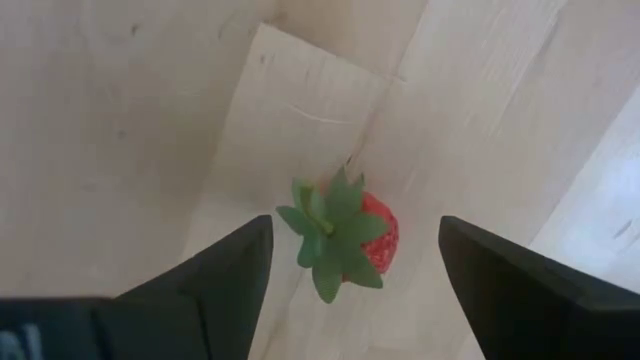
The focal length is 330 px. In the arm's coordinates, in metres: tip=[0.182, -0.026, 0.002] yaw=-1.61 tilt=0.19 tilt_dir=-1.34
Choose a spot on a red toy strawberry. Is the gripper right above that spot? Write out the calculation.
Red toy strawberry: pixel (345, 223)
Spot straight below the gripper: (352, 235)
Error right in the image ≈ -0.005 m
Error up in the image ≈ 0.008 m
Image right, in the arm's axes = (cos(yaw), sin(yaw)) = (cos(-1.61), sin(-1.61)) = (-0.039, -0.999)
Image up, in the arm's axes = (-sin(yaw), cos(yaw)) = (0.999, -0.039)
Move = error right * image right + error up * image up = -0.005 * (-0.039, -0.999) + 0.008 * (0.999, -0.039) = (0.008, 0.005) m
Goal = tip + move = (0.182, -0.026) + (0.008, 0.005) = (0.190, -0.021) m
Length of the move = sqrt(0.008^2 + 0.005^2) = 0.009 m
Lined up (within 0.02 m)? 0.009 < 0.02, so yes
